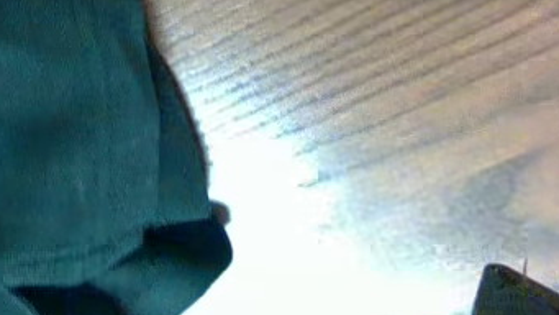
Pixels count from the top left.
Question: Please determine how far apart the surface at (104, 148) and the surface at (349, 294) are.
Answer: Straight line: 10.5 centimetres.

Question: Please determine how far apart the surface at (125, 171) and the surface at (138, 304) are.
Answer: Straight line: 4.9 centimetres.

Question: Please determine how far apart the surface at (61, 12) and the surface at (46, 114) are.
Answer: Straight line: 3.1 centimetres.

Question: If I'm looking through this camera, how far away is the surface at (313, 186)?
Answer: Looks like 18.8 centimetres.

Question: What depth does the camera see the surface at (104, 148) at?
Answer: About 16.3 centimetres.

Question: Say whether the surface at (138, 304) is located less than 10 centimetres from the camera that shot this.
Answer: No

